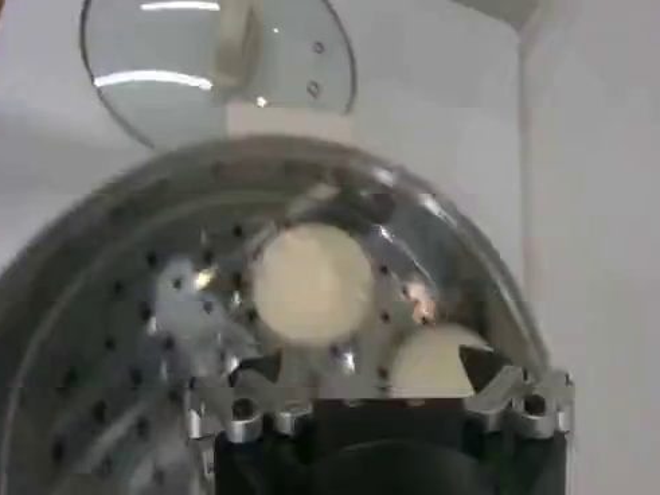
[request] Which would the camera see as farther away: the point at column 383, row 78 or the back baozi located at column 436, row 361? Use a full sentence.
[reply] Of the point at column 383, row 78 and the back baozi located at column 436, row 361, the one with the larger depth is the point at column 383, row 78.
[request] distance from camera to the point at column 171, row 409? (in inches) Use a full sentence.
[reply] The z-distance from the camera to the point at column 171, row 409 is 9.9 in.
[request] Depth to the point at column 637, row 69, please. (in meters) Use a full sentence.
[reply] The point at column 637, row 69 lies at roughly 0.440 m from the camera.
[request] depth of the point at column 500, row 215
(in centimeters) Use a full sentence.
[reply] Measured from the camera, the point at column 500, row 215 is 53.9 cm away.
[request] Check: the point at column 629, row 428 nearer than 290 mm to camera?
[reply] No.
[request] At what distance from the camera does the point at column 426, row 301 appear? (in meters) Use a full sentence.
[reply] The distance from the camera to the point at column 426, row 301 is 0.308 m.
